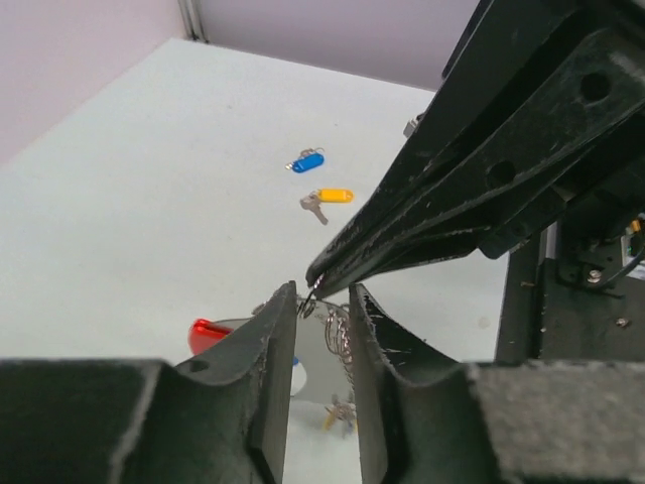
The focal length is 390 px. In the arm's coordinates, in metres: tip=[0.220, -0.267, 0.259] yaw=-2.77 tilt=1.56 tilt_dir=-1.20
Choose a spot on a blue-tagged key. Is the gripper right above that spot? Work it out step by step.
Blue-tagged key: at (312, 158)
Going straight down, the gripper lands at: (327, 443)
Error right in the image: about -0.018 m
Error up in the image: about 0.372 m
Image right, in the arm's axes = (cos(yaw), sin(yaw)) = (cos(-2.77), sin(-2.77)) = (-0.932, -0.363)
Image up, in the arm's axes = (-sin(yaw), cos(yaw)) = (0.363, -0.932)
Move = error right * image right + error up * image up = -0.018 * (-0.932, -0.363) + 0.372 * (0.363, -0.932) = (0.152, -0.340) m
New position = tip + move = (0.220, -0.267) + (0.152, -0.340) = (0.372, -0.607) m
Distance to move = sqrt(0.152^2 + (-0.340)^2) = 0.372 m
Lined up (within 0.02 m)? 0.372 >= 0.02, so no
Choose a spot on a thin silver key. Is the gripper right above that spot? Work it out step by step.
Thin silver key: at (309, 202)
Going straight down, the gripper lands at: (327, 443)
Error right in the image: about -0.020 m
Error up in the image: about 0.289 m
Image right, in the arm's axes = (cos(yaw), sin(yaw)) = (cos(-2.77), sin(-2.77)) = (-0.932, -0.363)
Image up, in the arm's axes = (-sin(yaw), cos(yaw)) = (0.363, -0.932)
Move = error right * image right + error up * image up = -0.020 * (-0.932, -0.363) + 0.289 * (0.363, -0.932) = (0.124, -0.262) m
New position = tip + move = (0.220, -0.267) + (0.124, -0.262) = (0.344, -0.529) m
Distance to move = sqrt(0.124^2 + (-0.262)^2) = 0.290 m
Lined up (within 0.02 m)? 0.290 >= 0.02, so no
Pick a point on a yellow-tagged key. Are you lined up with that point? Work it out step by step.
Yellow-tagged key: at (330, 196)
Going straight down, the gripper lands at: (327, 443)
Error right in the image: about 0.005 m
Error up in the image: about 0.297 m
Image right, in the arm's axes = (cos(yaw), sin(yaw)) = (cos(-2.77), sin(-2.77)) = (-0.932, -0.363)
Image up, in the arm's axes = (-sin(yaw), cos(yaw)) = (0.363, -0.932)
Move = error right * image right + error up * image up = 0.005 * (-0.932, -0.363) + 0.297 * (0.363, -0.932) = (0.103, -0.279) m
New position = tip + move = (0.220, -0.267) + (0.103, -0.279) = (0.323, -0.546) m
Distance to move = sqrt(0.103^2 + (-0.279)^2) = 0.297 m
Lined up (within 0.02 m)? 0.297 >= 0.02, so no
